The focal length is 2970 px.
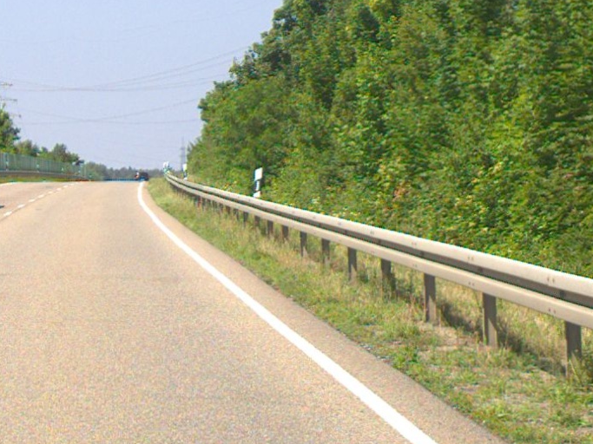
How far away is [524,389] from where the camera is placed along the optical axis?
19794mm

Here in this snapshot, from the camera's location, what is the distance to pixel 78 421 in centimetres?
1674

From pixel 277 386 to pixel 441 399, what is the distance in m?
1.36

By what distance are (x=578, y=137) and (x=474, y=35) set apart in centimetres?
2616

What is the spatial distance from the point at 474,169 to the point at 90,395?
3423 cm

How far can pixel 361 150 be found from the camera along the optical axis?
80.2 m

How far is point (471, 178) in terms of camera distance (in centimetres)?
5562

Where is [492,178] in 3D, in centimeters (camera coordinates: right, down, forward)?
(340, -76, 5203)

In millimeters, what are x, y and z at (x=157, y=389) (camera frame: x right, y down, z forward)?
(-884, 1069, 19009)

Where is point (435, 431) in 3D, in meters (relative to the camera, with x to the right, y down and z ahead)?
(0.76, 1.14, 16.46)

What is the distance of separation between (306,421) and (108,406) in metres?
1.52

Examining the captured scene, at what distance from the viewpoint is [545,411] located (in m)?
18.1

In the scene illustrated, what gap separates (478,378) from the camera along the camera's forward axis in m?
20.8

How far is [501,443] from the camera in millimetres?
15926

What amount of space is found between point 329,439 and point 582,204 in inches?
940

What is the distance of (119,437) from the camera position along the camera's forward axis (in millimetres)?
15913

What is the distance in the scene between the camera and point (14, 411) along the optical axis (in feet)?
57.0

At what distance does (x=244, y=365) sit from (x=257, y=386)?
5.69ft
